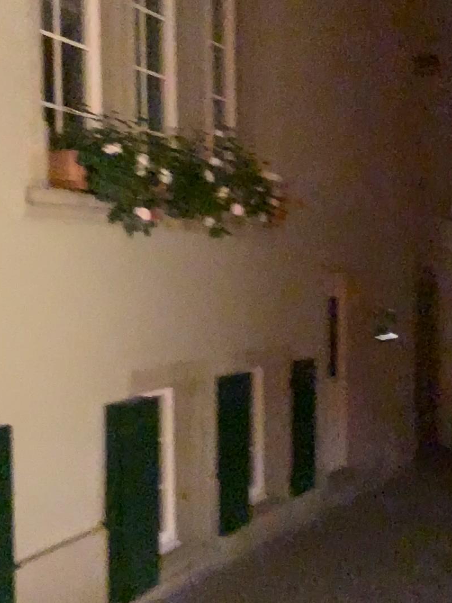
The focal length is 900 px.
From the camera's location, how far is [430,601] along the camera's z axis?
4.94m

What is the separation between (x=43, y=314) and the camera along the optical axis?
4.18 m

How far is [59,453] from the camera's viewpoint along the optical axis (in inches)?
170

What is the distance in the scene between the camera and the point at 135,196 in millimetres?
4447

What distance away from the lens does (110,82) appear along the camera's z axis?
4.89 meters

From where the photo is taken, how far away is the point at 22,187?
159 inches

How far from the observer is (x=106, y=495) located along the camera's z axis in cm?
455
